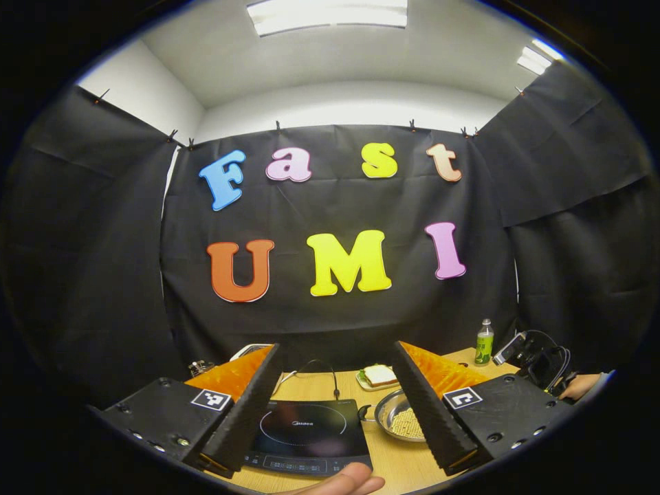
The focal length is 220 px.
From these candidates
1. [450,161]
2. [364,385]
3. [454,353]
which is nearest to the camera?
[364,385]

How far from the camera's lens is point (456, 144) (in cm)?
105.2

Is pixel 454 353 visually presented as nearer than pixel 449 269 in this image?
Yes

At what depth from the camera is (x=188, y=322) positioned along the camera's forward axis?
781 millimetres

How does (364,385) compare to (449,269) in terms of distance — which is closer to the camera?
(364,385)

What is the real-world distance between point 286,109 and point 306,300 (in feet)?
5.554

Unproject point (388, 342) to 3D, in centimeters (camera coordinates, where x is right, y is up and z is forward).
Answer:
(24.1, -45.3, 82.5)

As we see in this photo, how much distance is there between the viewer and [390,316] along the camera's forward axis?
0.851 metres

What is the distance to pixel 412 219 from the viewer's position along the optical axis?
948mm

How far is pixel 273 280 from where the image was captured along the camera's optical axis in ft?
2.877

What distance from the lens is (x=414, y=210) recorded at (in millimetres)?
957

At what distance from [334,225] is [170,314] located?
879 mm

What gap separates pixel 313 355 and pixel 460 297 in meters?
0.704

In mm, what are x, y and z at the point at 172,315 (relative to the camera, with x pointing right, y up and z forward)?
(-709, -339, 749)

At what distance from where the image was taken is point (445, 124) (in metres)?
1.226

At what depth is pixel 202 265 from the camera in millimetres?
851

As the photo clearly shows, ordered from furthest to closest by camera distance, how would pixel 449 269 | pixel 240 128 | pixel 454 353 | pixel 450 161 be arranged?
pixel 240 128 → pixel 450 161 → pixel 449 269 → pixel 454 353

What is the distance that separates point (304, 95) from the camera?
1524mm

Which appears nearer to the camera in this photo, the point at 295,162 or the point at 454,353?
the point at 454,353

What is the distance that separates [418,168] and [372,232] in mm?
494

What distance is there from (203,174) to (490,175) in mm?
1575

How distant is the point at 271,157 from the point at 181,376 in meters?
1.273

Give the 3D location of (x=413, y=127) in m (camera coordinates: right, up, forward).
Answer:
(0.507, 0.852, 1.105)
